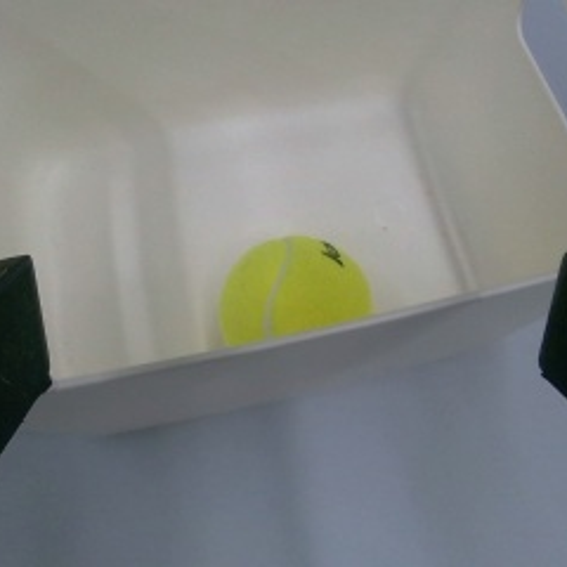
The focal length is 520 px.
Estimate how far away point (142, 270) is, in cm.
27.3
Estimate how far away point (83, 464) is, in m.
0.24
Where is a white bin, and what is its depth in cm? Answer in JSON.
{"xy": [112, 142], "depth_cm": 28.8}
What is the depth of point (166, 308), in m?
0.27
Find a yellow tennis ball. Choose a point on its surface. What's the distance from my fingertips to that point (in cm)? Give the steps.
Where the fingertips would meet: at (297, 313), depth ≈ 11.2 cm
Yellow tennis ball: at (296, 291), depth ≈ 25.4 cm
Forward = object depth − fingertip depth = 25.4 − 11.2 = 14.2 cm
Right of the fingertips ≈ 1.1 cm
Down from the fingertips ≈ -0.2 cm
Straight-line distance = √(forward² + right² + down²) = √(14.2² + 1.1² + (-0.2)²) = 14.2 cm
